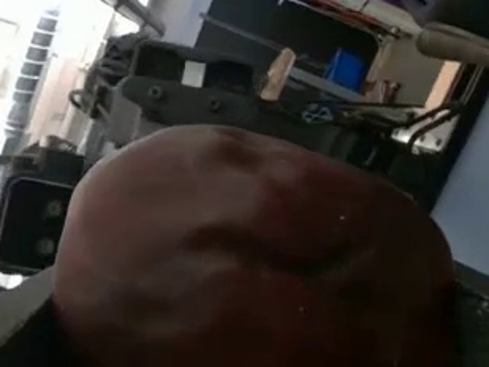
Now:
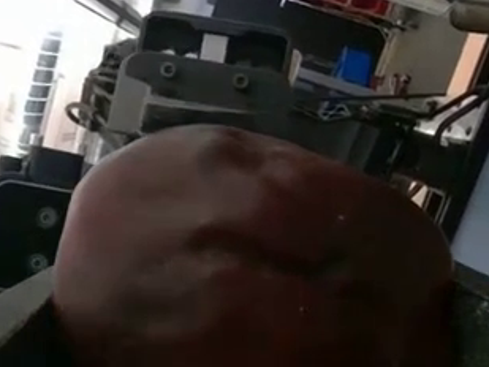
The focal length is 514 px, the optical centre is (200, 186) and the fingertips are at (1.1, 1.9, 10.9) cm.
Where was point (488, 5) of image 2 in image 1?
[449, 35]
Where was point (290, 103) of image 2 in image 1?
[275, 106]
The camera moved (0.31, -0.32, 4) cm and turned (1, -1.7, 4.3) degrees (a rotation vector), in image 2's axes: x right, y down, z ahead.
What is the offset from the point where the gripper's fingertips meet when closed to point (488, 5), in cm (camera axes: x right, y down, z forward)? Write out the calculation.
In image 1: (449, 35)
Lens distortion: small
With the camera's turn undone = (449, 35) rotated by (-1, 1.7, -4.3) degrees = (455, 24)
Parallax in x = 455 − 488 = -33 px
Pixels from centre = 455 − 200 = 255 px
Depth = (focal length × move right − pixels from centre × move ahead) / parallax = (514 × 0.31 − 255 × 4) / (-33) = (159.34 − 1020) / (-33) = -860.66 / (-33) = 26.1 cm
Right of the camera = (x − centre x) × depth / focal length = (488 − 200) × 26.1 / 514 = 14.6 cm
Down from the camera = (y − centre y) × depth / focal length = (5 − 186) × 26.1 / 514 = -9.2 cm
From the fingertips = (right, down, depth) − fingertips = (14.6, -9.2, 26.1) − (1.1, 1.9, 10.9) = (13.5, -11.1, 15.2) cm
Between the fingers? no
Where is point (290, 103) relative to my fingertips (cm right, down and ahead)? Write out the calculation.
In image 1: (275, 106)
Lens distortion: small
With the camera's turn undone = (275, 106) rotated by (-1, 1.7, -4.3) degrees = (285, 109)
Parallax in y = 109 − 103 = 6 px, too small to triangulate
Depth by eye ≈ 17.6 cm
Right of the camera = (x − centre x) × depth / focal length = (290 − 200) × 17.6 / 514 = 3.1 cm
Down from the camera = (y − centre y) × depth / focal length = (103 − 186) × 17.6 / 514 = -2.8 cm
From the fingertips = (right, down, depth) − fingertips = (3.1, -2.8, 17.6) − (1.1, 1.9, 10.9) = (2.0, -4.7, 6.7) cm
Between the fingers? no
